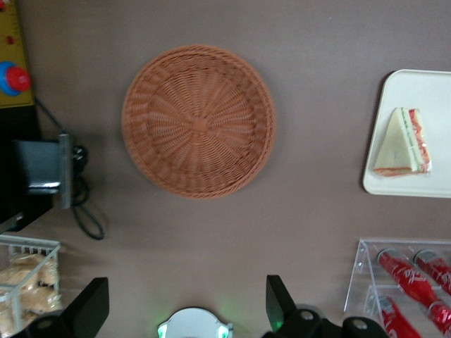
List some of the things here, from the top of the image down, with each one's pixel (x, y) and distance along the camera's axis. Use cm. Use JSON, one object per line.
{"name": "white rectangular tray", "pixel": [430, 91], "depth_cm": 55.5}
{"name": "round wicker basket", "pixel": [199, 121], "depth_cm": 56.4}
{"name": "wrapped sandwich", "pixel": [403, 151], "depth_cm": 53.2}
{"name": "red soda bottle", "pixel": [430, 263], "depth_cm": 64.9}
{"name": "packaged bread", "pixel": [48, 274], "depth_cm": 61.6}
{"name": "packaged bread", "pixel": [13, 275], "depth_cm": 58.6}
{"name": "red soda bottle", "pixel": [412, 282], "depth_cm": 56.5}
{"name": "clear plastic bin", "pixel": [369, 282], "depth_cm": 69.7}
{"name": "packaged bread", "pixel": [41, 299], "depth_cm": 62.0}
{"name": "red soda bottle", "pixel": [396, 325], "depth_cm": 59.3}

